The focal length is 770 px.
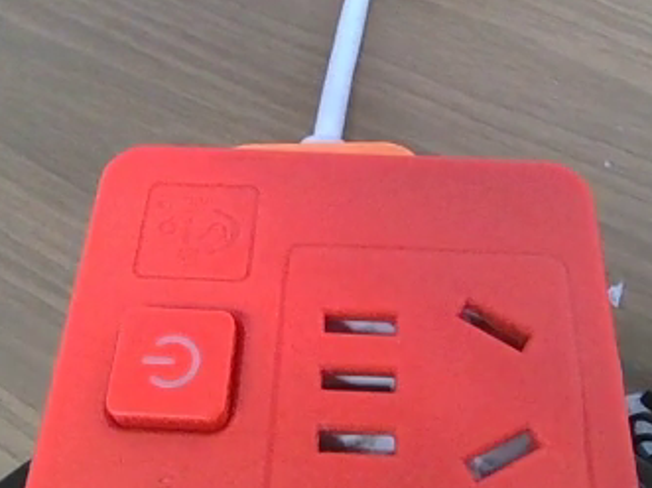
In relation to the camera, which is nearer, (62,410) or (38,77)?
(62,410)

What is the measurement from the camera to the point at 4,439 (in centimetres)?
17.7

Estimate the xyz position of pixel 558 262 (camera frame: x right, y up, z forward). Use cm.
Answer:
(2.6, -0.2, 8.5)

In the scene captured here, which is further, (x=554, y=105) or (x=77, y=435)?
(x=554, y=105)

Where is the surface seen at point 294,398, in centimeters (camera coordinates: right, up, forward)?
(-0.3, -1.5, 7.7)

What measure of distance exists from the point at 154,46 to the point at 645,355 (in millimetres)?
159

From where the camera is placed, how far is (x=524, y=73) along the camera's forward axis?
21.6 centimetres

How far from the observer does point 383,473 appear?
0.240 feet

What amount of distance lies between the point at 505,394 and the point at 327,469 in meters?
0.019

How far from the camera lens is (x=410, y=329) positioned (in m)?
0.081

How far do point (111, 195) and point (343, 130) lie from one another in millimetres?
127

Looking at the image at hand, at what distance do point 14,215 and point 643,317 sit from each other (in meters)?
0.161

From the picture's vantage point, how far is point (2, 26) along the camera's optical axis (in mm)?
237

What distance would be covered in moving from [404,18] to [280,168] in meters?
0.151

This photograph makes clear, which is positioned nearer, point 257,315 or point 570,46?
point 257,315

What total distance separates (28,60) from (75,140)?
36 mm

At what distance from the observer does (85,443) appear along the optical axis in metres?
0.074

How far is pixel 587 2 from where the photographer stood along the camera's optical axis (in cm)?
22.6

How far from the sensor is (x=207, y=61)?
22.5 cm

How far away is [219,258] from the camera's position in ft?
0.278

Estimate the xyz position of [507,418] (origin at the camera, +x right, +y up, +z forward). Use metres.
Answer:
(0.018, -0.017, 0.076)
